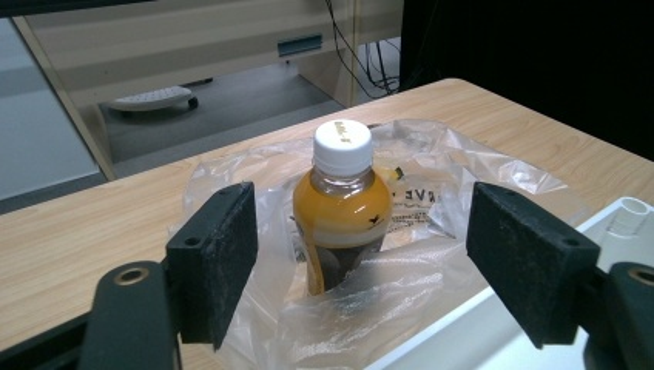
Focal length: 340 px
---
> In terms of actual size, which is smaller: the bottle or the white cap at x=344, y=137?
The white cap
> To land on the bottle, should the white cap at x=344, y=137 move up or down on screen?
Down
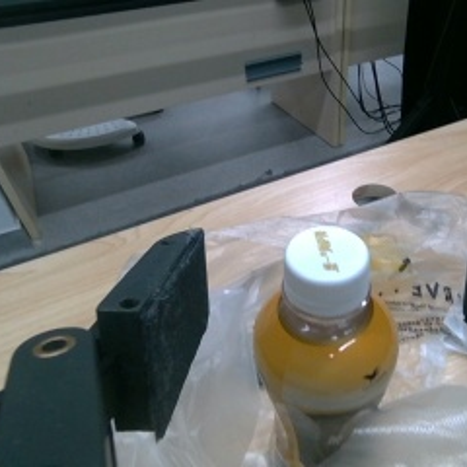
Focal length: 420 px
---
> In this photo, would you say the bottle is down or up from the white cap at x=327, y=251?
Down
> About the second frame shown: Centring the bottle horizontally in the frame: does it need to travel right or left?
Left
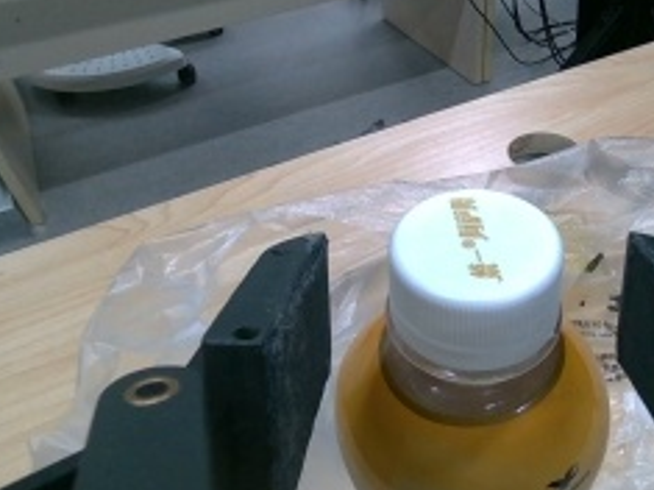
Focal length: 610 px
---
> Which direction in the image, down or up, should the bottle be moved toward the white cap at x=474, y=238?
Up
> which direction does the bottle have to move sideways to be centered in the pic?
Left
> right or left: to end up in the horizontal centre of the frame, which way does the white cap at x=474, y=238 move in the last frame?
Left
